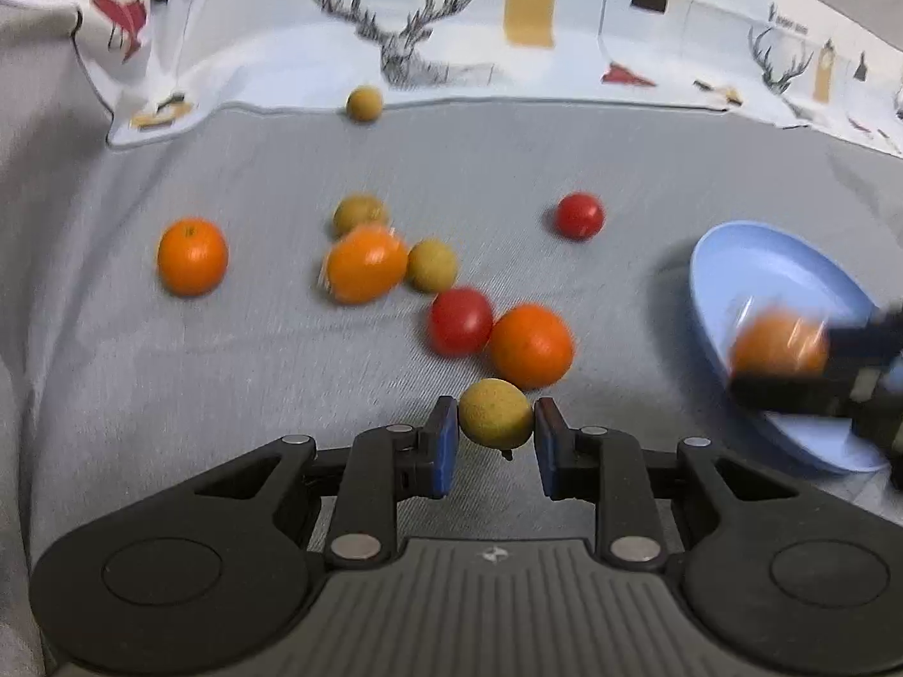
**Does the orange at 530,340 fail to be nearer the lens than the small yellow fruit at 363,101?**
No

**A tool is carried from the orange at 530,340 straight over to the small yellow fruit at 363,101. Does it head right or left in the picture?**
Left

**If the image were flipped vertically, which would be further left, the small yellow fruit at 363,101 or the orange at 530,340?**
The small yellow fruit

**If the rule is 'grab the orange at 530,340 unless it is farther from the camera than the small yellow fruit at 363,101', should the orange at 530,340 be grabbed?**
Yes

